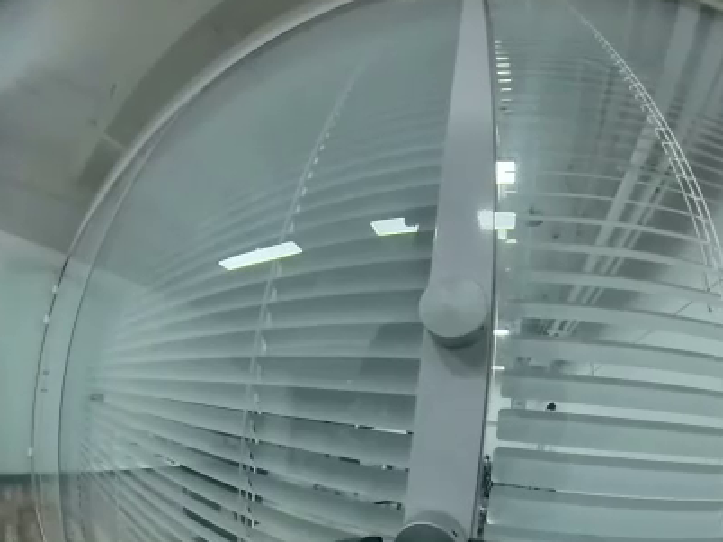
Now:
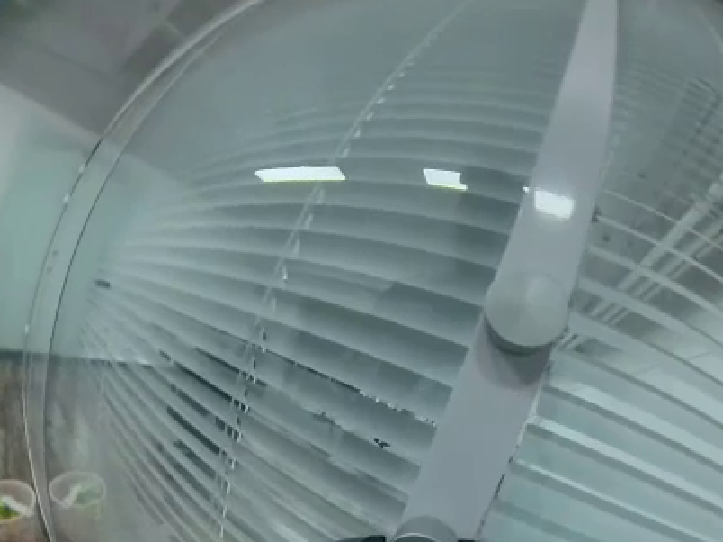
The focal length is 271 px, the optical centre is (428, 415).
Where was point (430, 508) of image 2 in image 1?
[427, 503]
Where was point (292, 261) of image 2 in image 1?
[268, 331]
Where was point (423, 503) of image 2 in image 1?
[419, 501]
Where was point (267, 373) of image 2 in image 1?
[265, 432]
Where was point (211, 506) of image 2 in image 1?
out of view
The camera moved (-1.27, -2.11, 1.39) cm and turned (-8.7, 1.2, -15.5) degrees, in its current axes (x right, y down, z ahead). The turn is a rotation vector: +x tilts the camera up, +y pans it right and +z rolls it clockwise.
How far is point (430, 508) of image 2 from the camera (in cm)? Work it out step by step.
Match in image 1: (427, 503)
Lens distortion: small
Corrected for the turn = (427, 503) rotated by (8.7, -1.2, 15.5) degrees = (404, 456)
Parallax in y = 456 − 508 = -52 px
Pixels from centre = 456 − 415 = 41 px
Depth = (focal length × move down − pixels from centre × move ahead) / parallax = (271 × (-2.11) − 41 × 1.39) / (-52) = (-571.81 − 56.99) / (-52) = -628.8 / (-52) = 12.1 cm
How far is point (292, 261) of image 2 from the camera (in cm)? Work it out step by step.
Match in image 1: (268, 331)
Lens distortion: too large to triangulate
Depth by eye ≈ 16.9 cm
